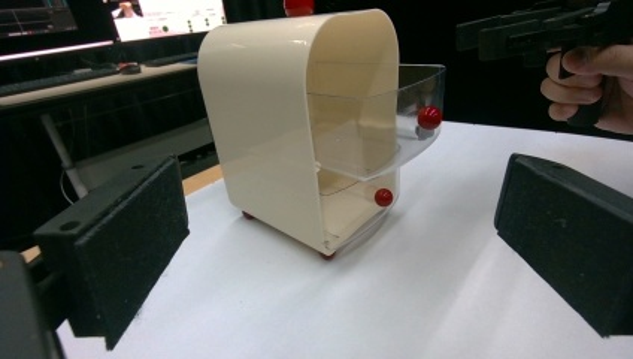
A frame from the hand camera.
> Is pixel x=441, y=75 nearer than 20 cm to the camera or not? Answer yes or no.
No
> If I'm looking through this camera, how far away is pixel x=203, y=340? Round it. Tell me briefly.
I'd say 25 cm.
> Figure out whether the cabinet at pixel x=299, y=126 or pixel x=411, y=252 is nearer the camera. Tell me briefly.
the cabinet at pixel x=299, y=126
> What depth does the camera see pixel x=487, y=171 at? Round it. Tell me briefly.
Somewhere near 44 cm.
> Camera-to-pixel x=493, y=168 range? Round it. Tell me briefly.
45 cm or so.
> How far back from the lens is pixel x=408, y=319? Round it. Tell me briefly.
The camera is 25 cm from pixel x=408, y=319.
